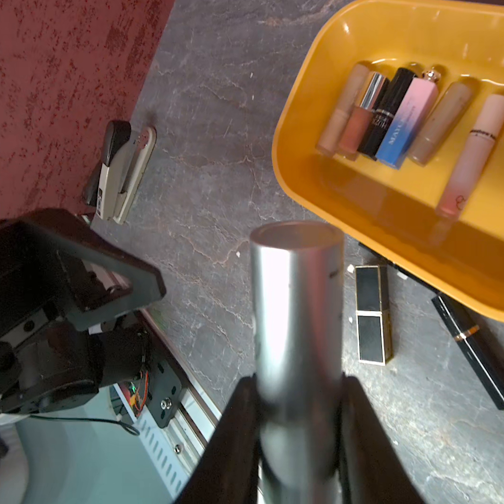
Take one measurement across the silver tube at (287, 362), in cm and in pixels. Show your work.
True size ≈ 2.1 cm
Edges: (256, 362), (340, 362)
Size in the image = 340 - 256 = 84 px
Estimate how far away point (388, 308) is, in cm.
27.2
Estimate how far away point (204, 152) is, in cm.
43.5
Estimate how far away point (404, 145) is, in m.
0.266
